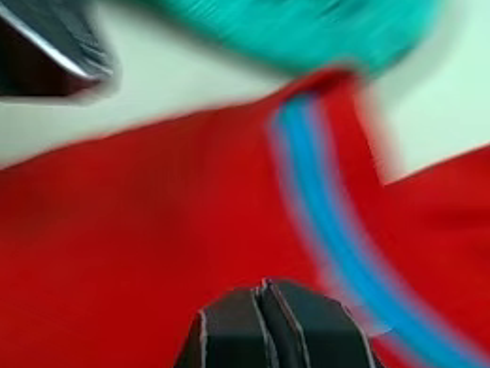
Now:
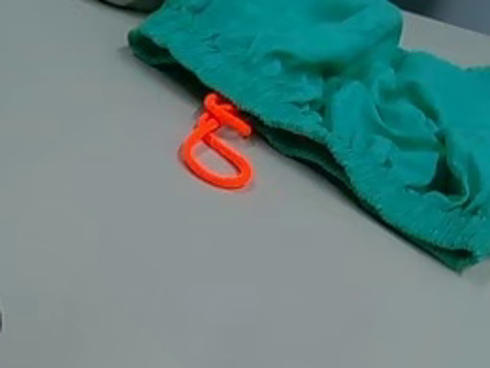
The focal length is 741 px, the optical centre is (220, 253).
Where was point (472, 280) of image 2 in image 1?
[367, 105]
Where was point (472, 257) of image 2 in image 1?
[367, 72]
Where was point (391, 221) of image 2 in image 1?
[241, 51]
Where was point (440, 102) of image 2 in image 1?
out of view
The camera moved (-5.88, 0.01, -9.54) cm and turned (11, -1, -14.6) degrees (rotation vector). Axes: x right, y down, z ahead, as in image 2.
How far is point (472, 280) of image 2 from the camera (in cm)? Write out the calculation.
Same point in image 1: (367, 105)
Lens distortion: small
With the camera's turn undone = (367, 105) rotated by (-11, 1, 14.6) degrees = (392, 290)
Parallax in x = 392 - 472 = -80 px
Pixels from centre = 392 - 220 = 172 px
Depth = (focal length * move right - pixels from centre * move ahead) / parallax = (741 * (-5.88) - 172 * (-9.54)) / (-80) = (-4357.08 - (-1640.88)) / (-80) = -2716.2 / (-80) = 34.0 cm
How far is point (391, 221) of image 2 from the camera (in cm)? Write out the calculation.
Same point in image 1: (241, 51)
Lens distortion: small
With the camera's turn undone = (241, 51) rotated by (-11, 1, 14.6) degrees = (284, 209)
Parallax in x = 284 - 391 = -107 px
Pixels from centre = 284 - 220 = 64 px
Depth = (focal length * move right - pixels from centre * move ahead) / parallax = (741 * (-5.88) - 64 * (-9.54)) / (-107) = (-4357.08 - (-610.56)) / (-107) = -3746.52 / (-107) = 35.0 cm
